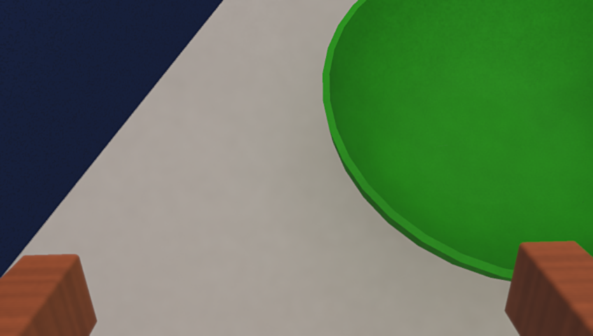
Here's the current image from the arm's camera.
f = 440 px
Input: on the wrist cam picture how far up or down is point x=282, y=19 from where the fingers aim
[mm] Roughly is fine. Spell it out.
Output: Up by twenty millimetres.
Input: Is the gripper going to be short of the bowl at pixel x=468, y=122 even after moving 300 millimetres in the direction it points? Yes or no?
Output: No.
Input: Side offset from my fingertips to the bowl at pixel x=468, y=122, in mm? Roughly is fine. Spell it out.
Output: Right by ninety-two millimetres.
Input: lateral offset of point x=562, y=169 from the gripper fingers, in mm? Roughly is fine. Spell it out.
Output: Right by one hundred thirty-three millimetres.
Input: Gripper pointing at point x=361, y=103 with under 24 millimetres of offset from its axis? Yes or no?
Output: No.
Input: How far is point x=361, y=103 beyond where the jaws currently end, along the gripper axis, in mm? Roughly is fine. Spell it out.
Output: One hundred fifty-three millimetres.
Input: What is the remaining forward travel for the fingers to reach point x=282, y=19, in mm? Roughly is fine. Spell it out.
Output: Two hundred twenty-five millimetres.
